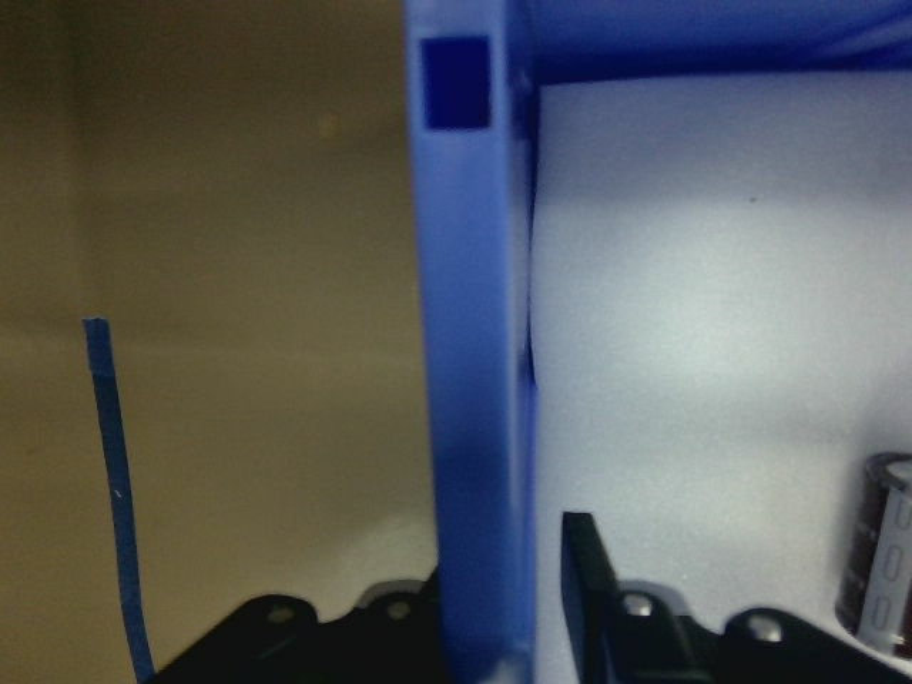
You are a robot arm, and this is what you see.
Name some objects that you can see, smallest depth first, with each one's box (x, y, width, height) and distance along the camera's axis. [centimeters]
- black silver cylinder: [836, 453, 76, 205], 20.7 cm
- blue tape strip: [83, 318, 71, 366], 24.8 cm

